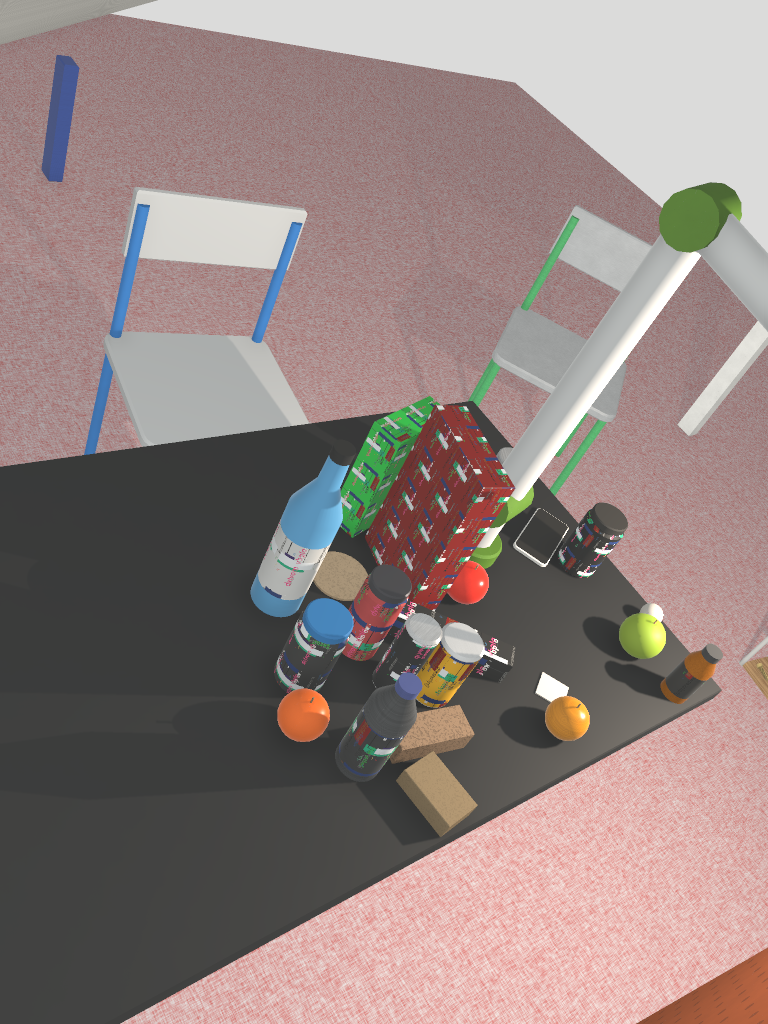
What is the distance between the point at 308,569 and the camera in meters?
1.241

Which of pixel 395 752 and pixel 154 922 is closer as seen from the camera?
pixel 154 922

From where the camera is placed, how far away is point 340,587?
138.4 cm

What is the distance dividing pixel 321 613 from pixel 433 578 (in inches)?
9.34

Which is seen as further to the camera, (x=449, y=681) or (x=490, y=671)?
(x=490, y=671)

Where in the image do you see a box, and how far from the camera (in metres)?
[436, 793], 1.163 metres

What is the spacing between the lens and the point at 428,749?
1.217 metres

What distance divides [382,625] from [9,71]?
12.391ft

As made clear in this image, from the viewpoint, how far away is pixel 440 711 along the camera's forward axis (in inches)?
49.13

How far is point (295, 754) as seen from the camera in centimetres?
116.1

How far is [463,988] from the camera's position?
1.916 m

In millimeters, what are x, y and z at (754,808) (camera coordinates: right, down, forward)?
(1050, 840, 2582)

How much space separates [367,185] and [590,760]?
376.8 cm

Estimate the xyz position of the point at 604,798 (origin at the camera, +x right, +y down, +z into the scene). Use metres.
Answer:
(0.582, 0.756, 2.407)

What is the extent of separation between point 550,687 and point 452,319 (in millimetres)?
2721

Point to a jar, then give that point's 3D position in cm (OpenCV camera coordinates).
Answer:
(592, 540), at (35.6, 4.9, 155.5)

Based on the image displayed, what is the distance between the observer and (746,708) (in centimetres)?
286.6

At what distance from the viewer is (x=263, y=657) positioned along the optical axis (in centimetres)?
124.7

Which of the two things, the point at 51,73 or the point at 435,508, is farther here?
the point at 51,73
